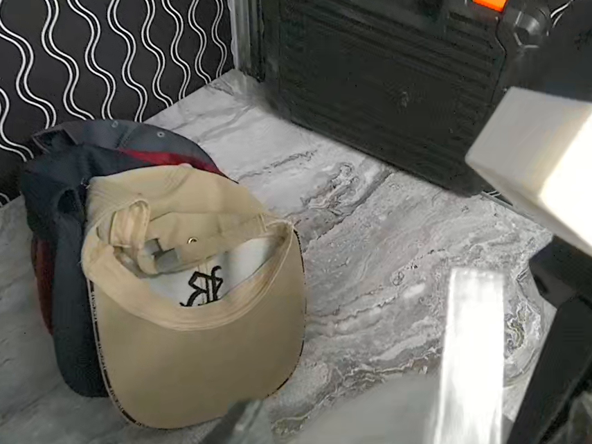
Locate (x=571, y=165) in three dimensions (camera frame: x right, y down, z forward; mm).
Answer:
(49, -9, 74)

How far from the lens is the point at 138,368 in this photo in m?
0.457

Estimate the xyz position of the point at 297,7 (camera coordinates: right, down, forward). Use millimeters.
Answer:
(4, -262, 599)

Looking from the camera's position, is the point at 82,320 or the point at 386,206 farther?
the point at 386,206

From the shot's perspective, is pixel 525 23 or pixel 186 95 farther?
pixel 186 95

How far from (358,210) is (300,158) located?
12.3 cm

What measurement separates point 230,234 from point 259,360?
0.382ft

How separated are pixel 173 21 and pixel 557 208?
751mm

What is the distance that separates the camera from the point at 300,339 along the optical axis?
0.487 meters

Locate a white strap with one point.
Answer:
[466, 382]

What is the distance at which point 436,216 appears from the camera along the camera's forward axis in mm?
638

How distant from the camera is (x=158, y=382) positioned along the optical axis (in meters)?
0.464

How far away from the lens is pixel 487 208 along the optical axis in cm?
64.9

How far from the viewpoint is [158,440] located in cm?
47.6

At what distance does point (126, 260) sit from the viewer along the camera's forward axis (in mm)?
483

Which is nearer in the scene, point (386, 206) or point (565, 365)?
point (565, 365)

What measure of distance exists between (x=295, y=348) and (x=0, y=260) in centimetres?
32.9

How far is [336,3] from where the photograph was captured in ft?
1.845
